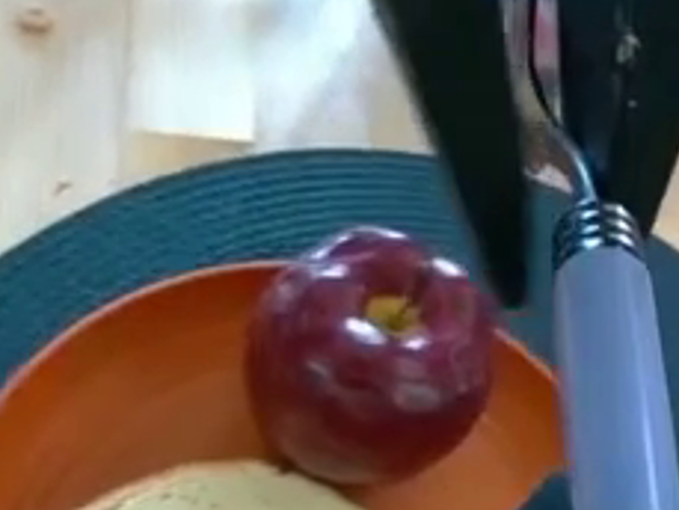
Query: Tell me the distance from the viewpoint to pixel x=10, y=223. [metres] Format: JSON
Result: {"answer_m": 0.344}
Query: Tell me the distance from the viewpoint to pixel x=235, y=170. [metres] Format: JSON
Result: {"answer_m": 0.373}
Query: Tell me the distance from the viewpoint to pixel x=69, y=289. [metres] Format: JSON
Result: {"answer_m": 0.330}
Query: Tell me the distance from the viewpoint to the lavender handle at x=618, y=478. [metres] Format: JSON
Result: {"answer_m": 0.082}
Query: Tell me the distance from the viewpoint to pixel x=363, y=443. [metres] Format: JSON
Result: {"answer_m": 0.251}
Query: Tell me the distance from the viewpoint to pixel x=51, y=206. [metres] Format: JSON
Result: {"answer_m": 0.351}
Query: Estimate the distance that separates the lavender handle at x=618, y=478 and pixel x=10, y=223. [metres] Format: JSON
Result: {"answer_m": 0.295}
